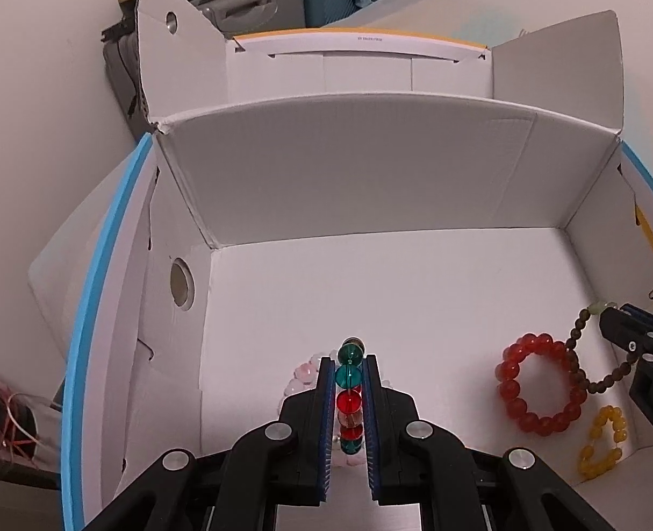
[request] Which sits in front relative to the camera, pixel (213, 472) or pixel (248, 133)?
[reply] pixel (213, 472)
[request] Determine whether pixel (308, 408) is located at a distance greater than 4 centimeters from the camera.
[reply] Yes
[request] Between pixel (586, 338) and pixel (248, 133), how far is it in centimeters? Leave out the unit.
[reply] 28.6
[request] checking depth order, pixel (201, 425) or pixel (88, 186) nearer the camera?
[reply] pixel (201, 425)
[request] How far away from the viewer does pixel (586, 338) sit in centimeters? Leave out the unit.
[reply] 19.9
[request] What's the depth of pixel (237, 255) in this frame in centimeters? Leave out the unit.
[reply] 25.3
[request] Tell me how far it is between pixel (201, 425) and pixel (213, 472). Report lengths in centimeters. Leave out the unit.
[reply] 14.4
